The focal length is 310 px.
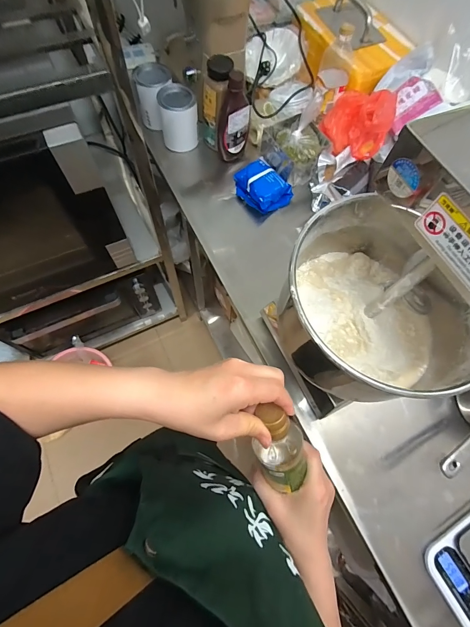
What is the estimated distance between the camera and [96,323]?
1261mm

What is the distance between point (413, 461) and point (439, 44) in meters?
0.958

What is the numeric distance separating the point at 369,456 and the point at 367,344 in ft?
0.833

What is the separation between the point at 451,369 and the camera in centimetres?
45.3

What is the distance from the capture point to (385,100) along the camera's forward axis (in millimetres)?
690

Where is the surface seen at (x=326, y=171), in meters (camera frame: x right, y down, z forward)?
(0.228, -0.356, 0.778)

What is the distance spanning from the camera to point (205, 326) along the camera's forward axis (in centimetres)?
157.2

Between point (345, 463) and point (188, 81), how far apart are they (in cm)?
102.5

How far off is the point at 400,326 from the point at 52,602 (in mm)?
568

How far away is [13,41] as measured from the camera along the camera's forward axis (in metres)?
0.698

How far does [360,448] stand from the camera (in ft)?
2.039

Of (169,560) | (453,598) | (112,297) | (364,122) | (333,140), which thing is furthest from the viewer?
(112,297)

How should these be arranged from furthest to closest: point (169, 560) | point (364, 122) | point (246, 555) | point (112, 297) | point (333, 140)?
point (112, 297) > point (333, 140) > point (364, 122) > point (246, 555) > point (169, 560)

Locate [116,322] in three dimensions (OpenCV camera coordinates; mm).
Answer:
(-498, 36, 1305)

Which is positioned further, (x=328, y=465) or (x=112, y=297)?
(x=112, y=297)

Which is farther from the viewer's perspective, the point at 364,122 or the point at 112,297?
the point at 112,297

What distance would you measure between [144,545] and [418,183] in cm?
40.3

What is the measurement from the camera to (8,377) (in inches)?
11.14

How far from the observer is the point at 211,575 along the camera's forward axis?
0.234m

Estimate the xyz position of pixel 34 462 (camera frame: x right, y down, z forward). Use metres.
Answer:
(-0.181, 0.135, 0.281)

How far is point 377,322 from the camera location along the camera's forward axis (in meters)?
0.532

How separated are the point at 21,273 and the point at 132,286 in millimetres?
339

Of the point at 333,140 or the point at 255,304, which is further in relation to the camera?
the point at 333,140
